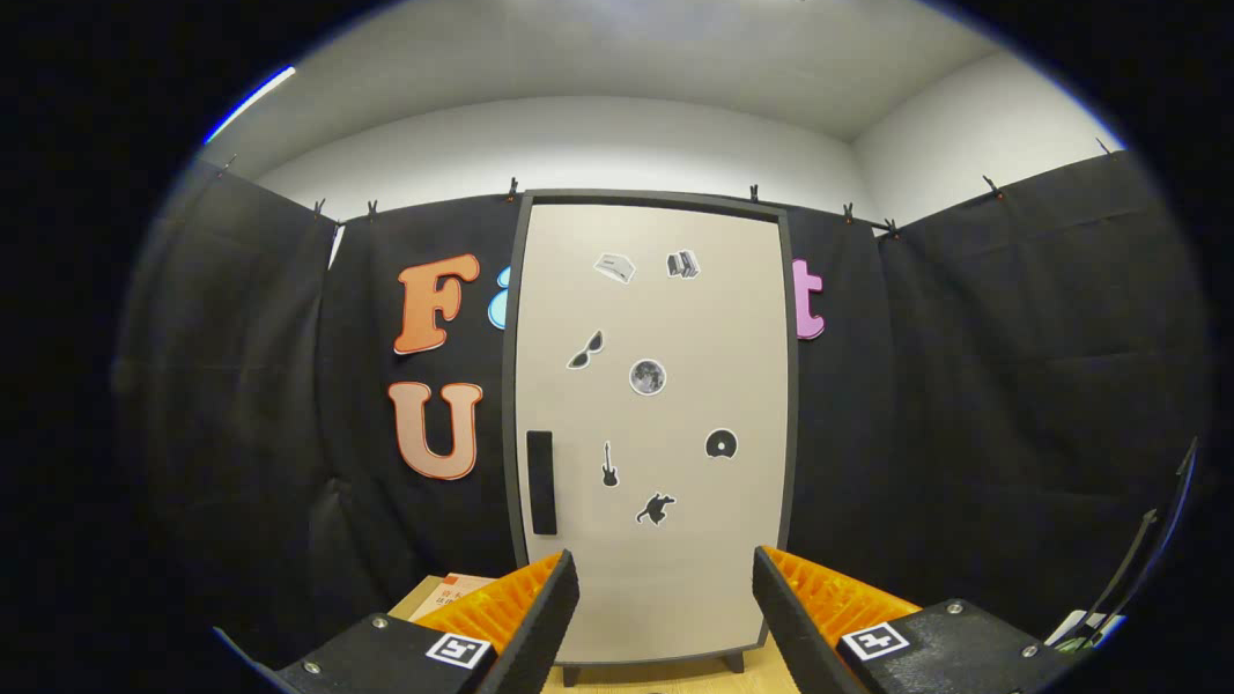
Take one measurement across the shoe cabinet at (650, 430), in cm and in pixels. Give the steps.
Real size: about 37.1 cm
Opposite edges: (504, 430), (795, 430)
Apparent size = 795 - 504 = 291 px
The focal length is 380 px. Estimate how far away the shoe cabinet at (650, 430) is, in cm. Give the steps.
Depth = focal length * real size / apparent size = 380 * 37.1 / 291 = 48.4 cm
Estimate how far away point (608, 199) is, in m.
0.44
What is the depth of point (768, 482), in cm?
47.9
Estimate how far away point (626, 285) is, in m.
0.45
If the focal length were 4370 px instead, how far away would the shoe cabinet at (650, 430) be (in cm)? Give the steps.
Depth = focal length * real size / apparent size = 4370 * 37.1 / 291 = 557.1 cm
